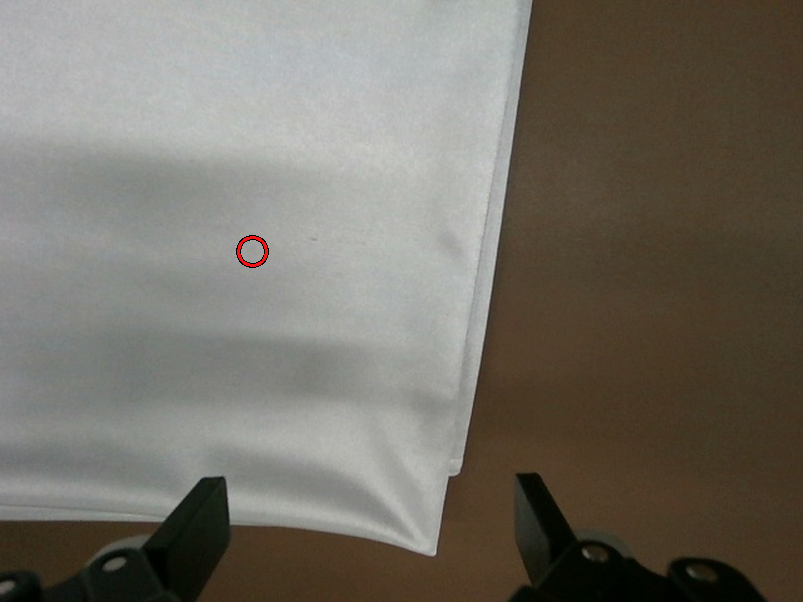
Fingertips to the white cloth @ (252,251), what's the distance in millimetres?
124
